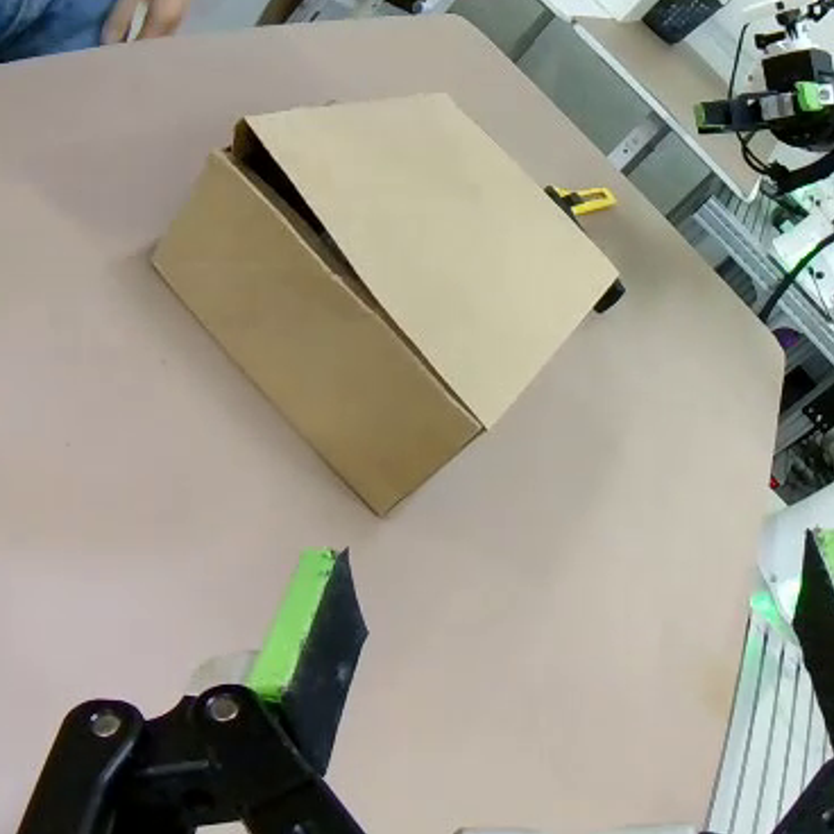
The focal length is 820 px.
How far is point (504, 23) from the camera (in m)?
2.920
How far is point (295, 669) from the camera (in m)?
0.102
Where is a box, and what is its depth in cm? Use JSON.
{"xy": [372, 259], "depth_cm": 38.6}
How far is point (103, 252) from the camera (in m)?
0.383
